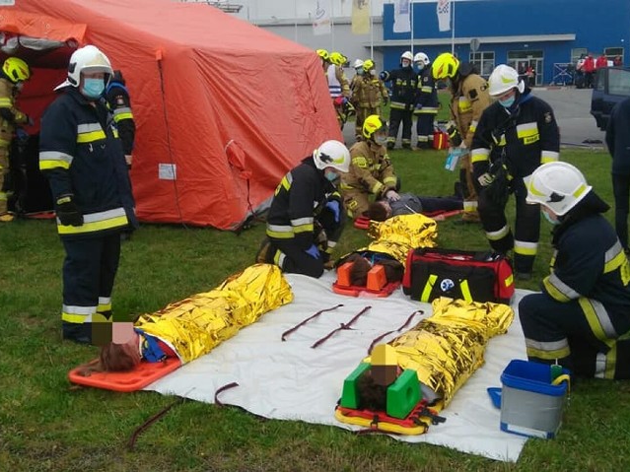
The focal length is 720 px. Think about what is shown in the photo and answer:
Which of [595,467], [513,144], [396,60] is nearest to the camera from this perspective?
[595,467]

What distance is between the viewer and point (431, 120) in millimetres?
16037

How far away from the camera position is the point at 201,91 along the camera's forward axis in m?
8.83

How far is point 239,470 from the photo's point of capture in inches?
144

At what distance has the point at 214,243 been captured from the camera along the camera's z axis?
8.44 m

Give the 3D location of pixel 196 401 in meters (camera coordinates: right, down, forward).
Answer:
(-0.72, 1.00, 4.38)

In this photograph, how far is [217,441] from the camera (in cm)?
390

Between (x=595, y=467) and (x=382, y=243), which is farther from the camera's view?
(x=382, y=243)

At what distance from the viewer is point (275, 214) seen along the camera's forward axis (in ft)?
22.2

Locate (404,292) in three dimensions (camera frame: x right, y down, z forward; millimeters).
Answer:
(802, 502, 6445)

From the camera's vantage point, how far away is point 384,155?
9468 millimetres

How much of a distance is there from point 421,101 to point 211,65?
749 cm

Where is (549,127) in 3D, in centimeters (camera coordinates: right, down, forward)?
(220, -102, 676)

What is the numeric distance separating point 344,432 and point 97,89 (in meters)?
2.98

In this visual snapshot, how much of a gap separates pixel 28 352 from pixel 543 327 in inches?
140

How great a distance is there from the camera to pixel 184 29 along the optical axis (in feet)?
32.5

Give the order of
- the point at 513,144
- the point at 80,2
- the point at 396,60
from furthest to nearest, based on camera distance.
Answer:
the point at 396,60
the point at 80,2
the point at 513,144

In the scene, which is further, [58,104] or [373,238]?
[373,238]

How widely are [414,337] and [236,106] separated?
18.6ft

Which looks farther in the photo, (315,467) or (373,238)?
(373,238)

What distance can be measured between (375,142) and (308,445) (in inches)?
237

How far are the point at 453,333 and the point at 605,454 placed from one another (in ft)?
4.16

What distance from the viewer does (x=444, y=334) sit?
4679 millimetres
